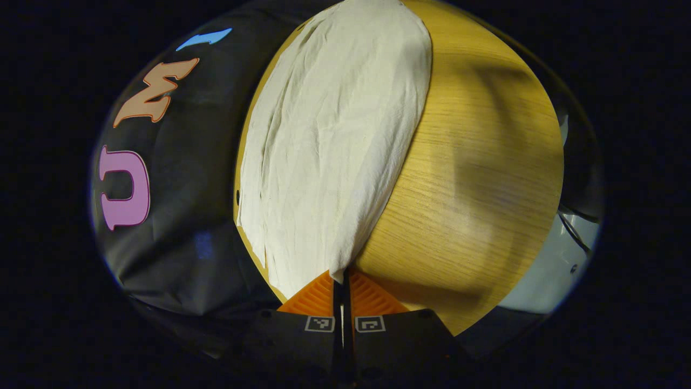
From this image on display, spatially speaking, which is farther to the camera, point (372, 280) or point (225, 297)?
point (225, 297)

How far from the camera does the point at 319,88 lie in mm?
152

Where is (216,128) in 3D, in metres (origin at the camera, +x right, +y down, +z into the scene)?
(-0.472, -0.284, 0.453)

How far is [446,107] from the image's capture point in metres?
0.072

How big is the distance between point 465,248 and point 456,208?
0.082 ft

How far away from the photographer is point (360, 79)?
0.368ft

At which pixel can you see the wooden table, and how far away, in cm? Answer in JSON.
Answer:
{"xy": [475, 162], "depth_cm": 6.6}

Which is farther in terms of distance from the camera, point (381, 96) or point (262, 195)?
point (262, 195)

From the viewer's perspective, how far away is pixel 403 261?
99 millimetres

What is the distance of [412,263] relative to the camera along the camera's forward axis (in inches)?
3.72

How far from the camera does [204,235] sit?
0.507 m

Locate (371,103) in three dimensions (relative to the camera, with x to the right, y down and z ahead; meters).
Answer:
(0.018, -0.076, 0.106)

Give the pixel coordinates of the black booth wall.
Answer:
[183, 216]

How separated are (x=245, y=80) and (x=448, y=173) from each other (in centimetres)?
78.4

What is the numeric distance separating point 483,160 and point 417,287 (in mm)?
93

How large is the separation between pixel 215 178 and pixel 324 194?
0.611 metres

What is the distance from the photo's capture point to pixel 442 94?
71mm

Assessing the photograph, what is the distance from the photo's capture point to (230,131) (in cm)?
50.9
